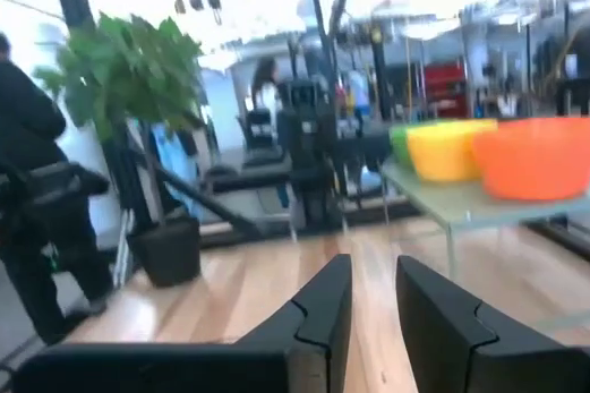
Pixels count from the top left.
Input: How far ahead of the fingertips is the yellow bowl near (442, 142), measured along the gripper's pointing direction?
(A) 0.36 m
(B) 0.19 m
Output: (A)
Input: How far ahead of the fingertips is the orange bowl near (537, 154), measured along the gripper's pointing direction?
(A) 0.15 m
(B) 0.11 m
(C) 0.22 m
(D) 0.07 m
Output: (C)
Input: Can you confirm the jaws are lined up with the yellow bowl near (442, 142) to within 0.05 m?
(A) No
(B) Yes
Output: (A)
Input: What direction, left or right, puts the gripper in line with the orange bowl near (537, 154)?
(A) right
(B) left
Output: (A)
